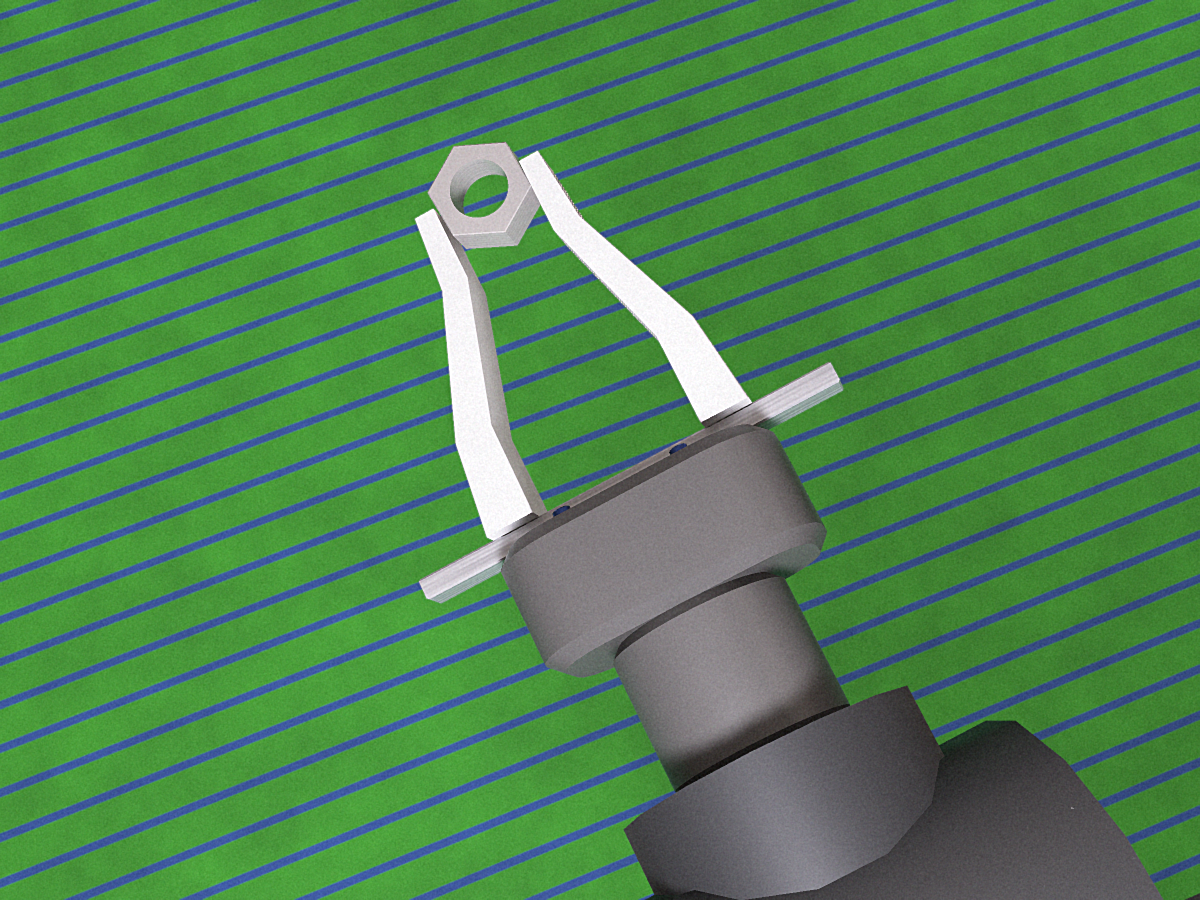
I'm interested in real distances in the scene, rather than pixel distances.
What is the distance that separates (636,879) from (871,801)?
1.004m

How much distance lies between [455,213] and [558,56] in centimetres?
115.5

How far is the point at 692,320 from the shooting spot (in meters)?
0.526

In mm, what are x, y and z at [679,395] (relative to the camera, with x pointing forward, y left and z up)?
(1575, -62, 43)

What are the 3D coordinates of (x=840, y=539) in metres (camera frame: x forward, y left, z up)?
(1.537, -0.184, -0.068)

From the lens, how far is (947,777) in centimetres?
48.6

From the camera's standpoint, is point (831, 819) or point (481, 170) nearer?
point (831, 819)

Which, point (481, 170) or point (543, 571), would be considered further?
point (481, 170)

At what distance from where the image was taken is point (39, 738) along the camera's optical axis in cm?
147.6

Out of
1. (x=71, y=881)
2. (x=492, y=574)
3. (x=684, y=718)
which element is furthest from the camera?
(x=71, y=881)

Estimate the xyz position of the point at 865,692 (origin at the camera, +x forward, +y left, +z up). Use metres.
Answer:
(1.498, -0.198, -0.181)

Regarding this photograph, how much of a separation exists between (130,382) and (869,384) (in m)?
0.579

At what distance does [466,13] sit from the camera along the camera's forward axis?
1.687 metres

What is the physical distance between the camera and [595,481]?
1.550 meters

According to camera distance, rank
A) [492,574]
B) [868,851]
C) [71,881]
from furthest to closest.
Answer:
[71,881], [492,574], [868,851]

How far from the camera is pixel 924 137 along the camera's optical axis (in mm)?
1655

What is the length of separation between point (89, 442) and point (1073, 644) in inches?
30.20

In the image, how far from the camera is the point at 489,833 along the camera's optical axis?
57.41 inches

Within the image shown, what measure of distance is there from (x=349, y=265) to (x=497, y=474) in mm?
1103

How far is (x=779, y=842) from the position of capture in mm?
469

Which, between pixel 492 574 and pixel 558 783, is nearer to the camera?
pixel 492 574

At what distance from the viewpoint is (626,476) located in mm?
528

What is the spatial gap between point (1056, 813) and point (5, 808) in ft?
3.747
